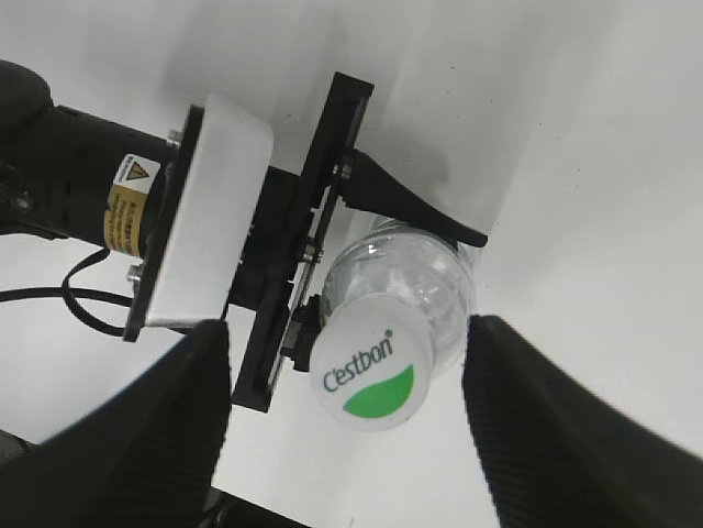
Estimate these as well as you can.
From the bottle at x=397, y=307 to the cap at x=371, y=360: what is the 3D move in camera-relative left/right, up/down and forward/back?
Left by 0.7 centimeters, down by 1.3 centimeters and back by 0.7 centimeters
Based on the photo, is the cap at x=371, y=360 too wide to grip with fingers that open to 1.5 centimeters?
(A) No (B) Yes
(B) Yes
